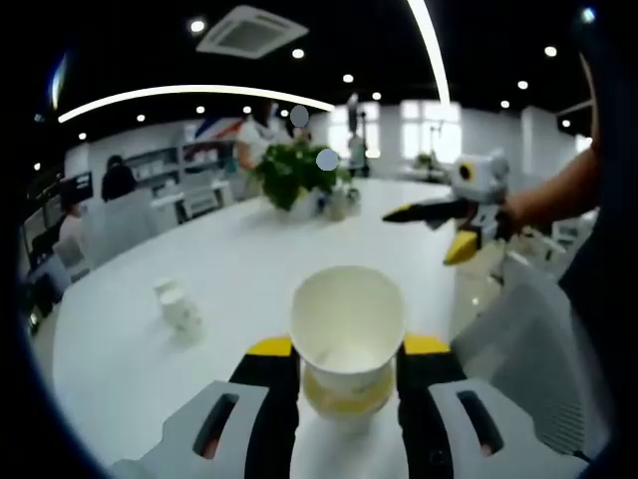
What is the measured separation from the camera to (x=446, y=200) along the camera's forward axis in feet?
0.987

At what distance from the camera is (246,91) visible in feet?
9.965

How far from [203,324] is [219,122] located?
19.585 feet

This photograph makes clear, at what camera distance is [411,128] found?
4.700 metres

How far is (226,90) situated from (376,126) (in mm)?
3915

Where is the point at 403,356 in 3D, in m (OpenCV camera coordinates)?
(0.028, 0.050, 0.083)

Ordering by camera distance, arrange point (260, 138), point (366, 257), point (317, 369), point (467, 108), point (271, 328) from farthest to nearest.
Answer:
point (467, 108)
point (260, 138)
point (366, 257)
point (271, 328)
point (317, 369)

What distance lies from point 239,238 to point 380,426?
676mm

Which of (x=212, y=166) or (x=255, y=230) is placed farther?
(x=212, y=166)

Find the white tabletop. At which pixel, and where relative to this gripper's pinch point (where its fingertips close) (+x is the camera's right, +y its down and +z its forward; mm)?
(228, 279), offset (-253, 29, 312)

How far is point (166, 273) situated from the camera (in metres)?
0.450

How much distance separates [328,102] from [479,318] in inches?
251.13

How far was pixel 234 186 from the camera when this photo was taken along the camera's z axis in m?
2.444

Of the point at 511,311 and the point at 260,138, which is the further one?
the point at 260,138

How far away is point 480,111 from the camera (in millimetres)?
3526

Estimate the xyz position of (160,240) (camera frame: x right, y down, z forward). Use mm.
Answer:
(-804, -19, 701)

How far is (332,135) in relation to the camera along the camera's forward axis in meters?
5.585

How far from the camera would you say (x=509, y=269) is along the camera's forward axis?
82.1 centimetres
